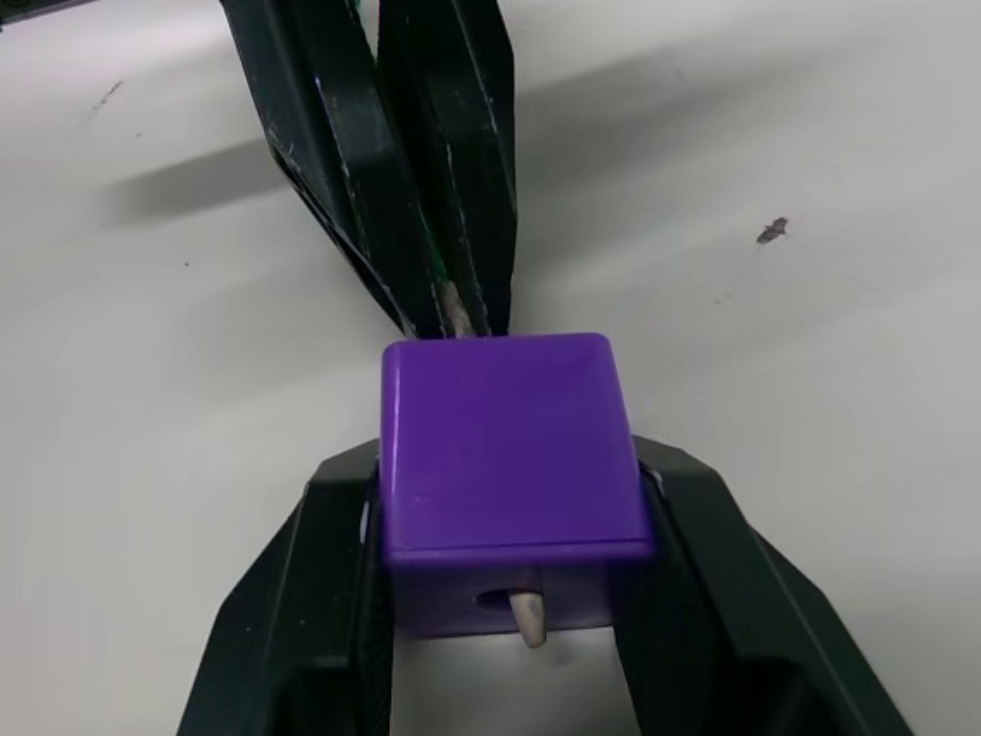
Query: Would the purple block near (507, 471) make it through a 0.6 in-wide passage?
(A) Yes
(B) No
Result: (B)
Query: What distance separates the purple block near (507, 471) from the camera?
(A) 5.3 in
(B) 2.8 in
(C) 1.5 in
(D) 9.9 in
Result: (B)
